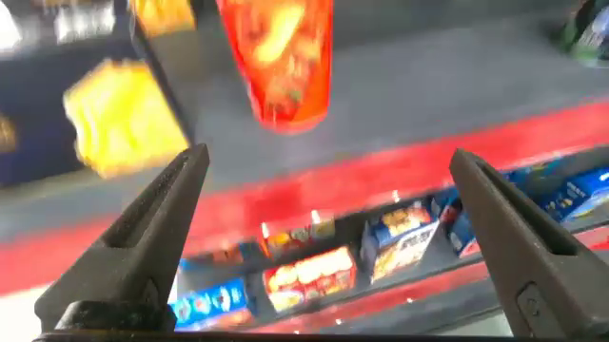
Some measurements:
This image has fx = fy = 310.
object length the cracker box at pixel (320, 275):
144 millimetres
